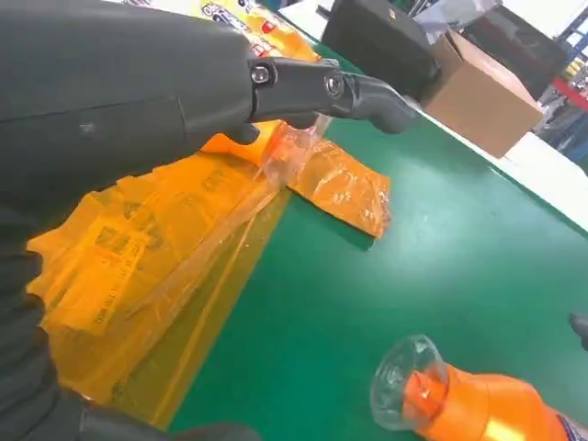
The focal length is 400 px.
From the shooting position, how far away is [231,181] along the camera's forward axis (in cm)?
34.6

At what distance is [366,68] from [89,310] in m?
0.690

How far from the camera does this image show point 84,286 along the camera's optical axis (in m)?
0.227

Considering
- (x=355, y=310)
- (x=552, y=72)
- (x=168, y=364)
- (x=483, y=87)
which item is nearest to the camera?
(x=168, y=364)

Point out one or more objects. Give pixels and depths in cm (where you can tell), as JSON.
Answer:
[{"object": "crinkled sheet", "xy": [163, 248], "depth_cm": 26.8}, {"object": "transparent cap", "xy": [405, 381]}]

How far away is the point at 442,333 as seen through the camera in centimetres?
35.0

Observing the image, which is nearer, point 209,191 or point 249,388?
point 249,388

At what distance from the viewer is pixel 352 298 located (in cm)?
32.6

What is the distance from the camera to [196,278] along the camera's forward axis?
26.7 cm

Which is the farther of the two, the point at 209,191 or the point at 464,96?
the point at 464,96

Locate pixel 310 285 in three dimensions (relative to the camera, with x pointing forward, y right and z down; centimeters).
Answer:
(31.4, 1.3, 5.2)

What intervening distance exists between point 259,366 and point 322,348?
2.06 inches

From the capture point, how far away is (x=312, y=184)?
0.403 meters

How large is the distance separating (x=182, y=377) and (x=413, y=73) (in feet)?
2.275

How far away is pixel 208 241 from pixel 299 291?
7.8 cm

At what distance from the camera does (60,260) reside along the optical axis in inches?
9.08

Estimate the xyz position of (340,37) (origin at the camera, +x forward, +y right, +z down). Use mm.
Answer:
(757, 91, -356)

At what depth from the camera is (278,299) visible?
0.290 meters
